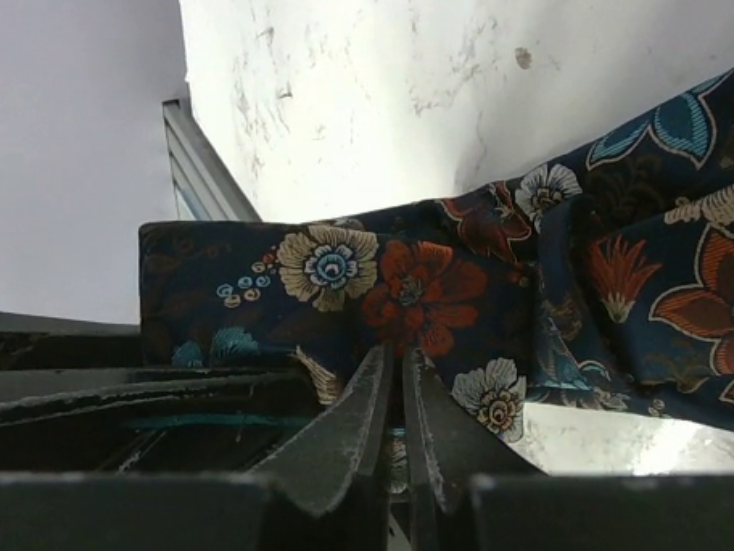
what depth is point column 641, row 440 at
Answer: ~15.5 centimeters
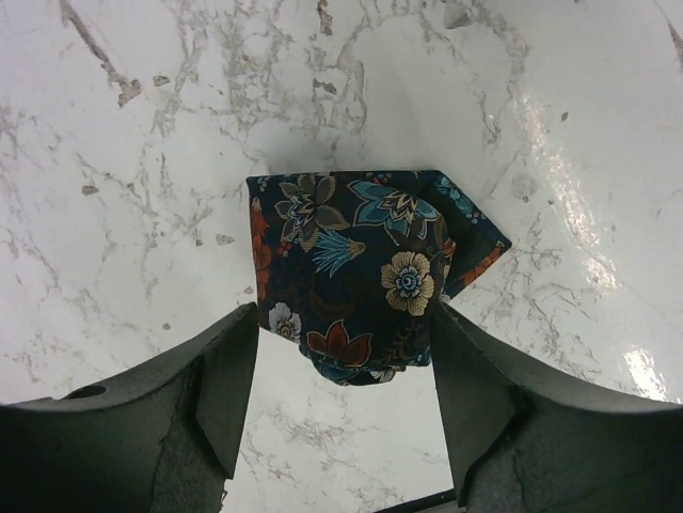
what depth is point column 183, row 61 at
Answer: ~21.4 centimeters
